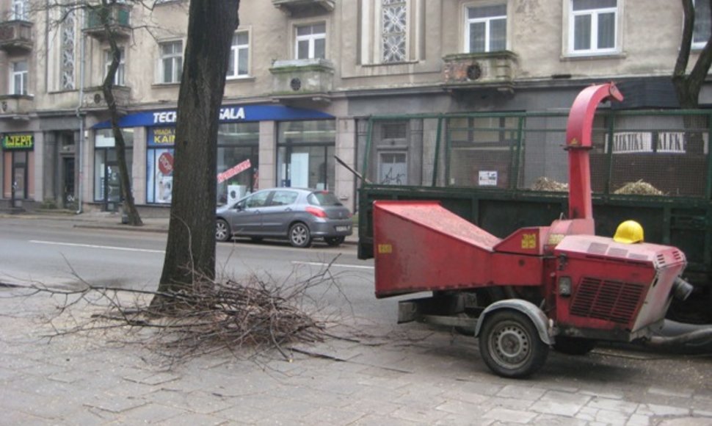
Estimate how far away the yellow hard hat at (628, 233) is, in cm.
589.8
